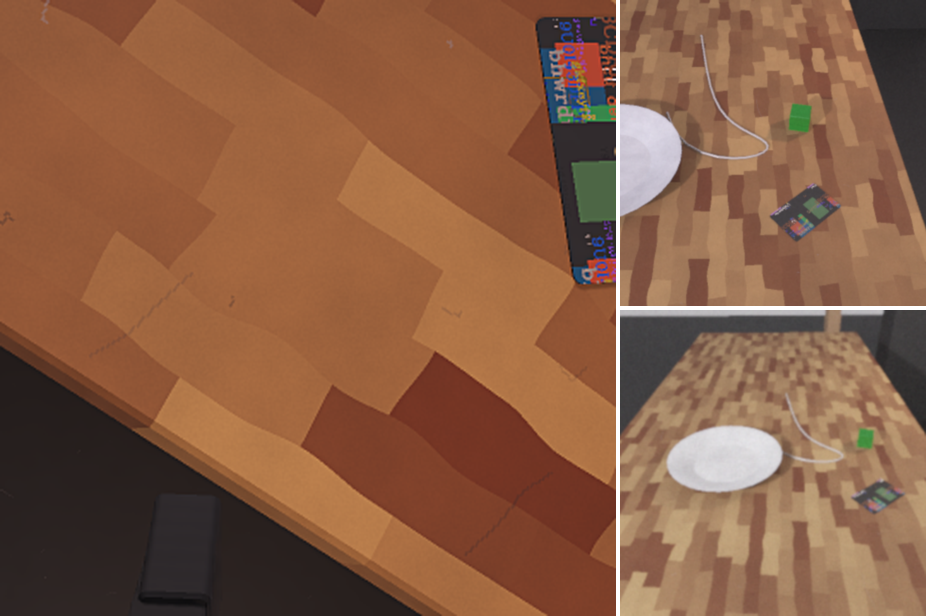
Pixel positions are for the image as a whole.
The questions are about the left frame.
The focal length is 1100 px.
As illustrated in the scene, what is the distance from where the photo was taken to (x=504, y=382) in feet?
1.079

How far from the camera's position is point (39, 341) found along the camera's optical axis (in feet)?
0.944

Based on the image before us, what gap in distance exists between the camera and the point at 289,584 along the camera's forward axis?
93.1 cm

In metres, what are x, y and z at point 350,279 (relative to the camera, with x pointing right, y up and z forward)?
(0.012, 0.008, 0.318)

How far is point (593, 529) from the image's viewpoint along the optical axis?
331 millimetres

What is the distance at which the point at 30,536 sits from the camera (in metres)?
0.869

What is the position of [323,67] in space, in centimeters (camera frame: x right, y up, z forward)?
(0.5, 7.1, 32.5)

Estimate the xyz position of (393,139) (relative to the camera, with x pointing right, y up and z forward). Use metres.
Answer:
(0.025, 0.050, 0.329)

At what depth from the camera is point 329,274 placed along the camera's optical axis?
1.038 ft

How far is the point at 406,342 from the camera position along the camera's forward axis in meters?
0.321

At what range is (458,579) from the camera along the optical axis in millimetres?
315

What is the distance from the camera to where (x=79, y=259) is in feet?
0.965

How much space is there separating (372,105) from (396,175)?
0.073ft
